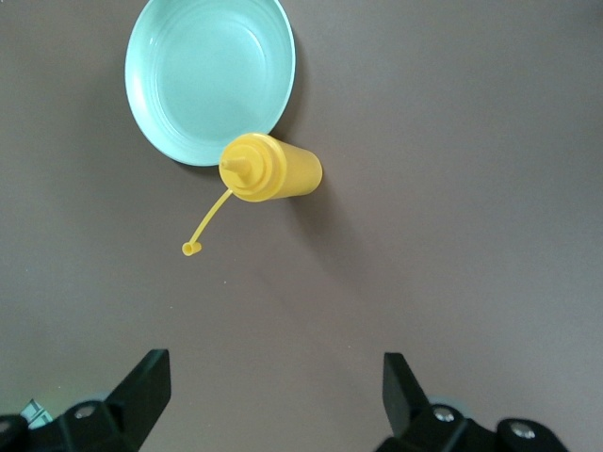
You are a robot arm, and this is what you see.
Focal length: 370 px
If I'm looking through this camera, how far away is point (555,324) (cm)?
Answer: Roughly 33.1 centimeters from the viewpoint.
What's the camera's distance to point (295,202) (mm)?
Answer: Maybe 387 millimeters.
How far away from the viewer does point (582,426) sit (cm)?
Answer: 33.2 centimeters.
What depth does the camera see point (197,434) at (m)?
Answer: The camera is 0.451 meters from point (197,434).
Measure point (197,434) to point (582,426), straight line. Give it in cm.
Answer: Somewhere around 41.4 centimeters.
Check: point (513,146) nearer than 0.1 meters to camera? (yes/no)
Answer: No
